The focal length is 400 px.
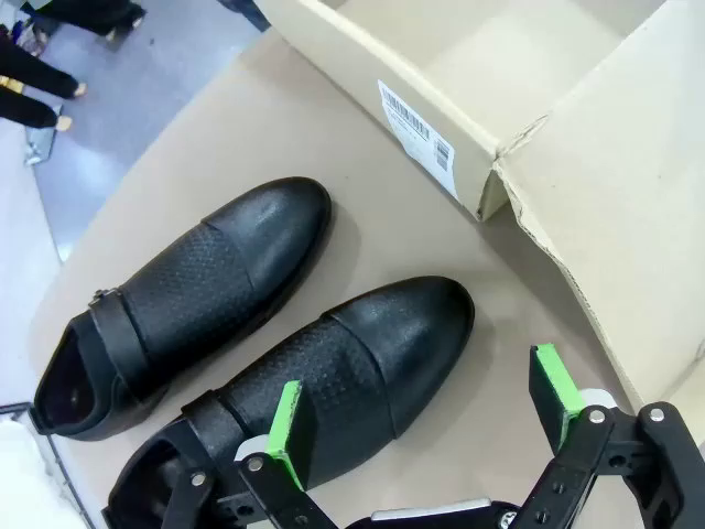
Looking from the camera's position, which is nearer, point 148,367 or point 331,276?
point 148,367

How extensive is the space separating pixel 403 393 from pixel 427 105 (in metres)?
0.150

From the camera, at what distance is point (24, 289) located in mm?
1674

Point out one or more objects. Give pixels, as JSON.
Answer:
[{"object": "barcode label", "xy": [418, 128]}]

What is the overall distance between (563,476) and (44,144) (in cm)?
257.8

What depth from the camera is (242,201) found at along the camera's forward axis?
0.246m

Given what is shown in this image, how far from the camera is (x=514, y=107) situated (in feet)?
0.796

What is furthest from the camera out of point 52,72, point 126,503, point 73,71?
point 73,71

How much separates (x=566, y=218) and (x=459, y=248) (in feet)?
0.382

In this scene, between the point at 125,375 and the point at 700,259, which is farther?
the point at 125,375

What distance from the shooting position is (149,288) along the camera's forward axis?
21.9 centimetres

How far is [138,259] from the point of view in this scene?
0.315m

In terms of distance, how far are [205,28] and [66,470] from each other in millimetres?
2247

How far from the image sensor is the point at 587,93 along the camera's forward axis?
12.2 cm

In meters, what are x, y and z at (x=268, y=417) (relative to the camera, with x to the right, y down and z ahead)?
(-0.045, 0.076, 0.196)

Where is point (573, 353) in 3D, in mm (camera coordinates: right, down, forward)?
(139, 52, 224)

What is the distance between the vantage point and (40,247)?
165.4cm

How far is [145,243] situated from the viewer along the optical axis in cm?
31.4
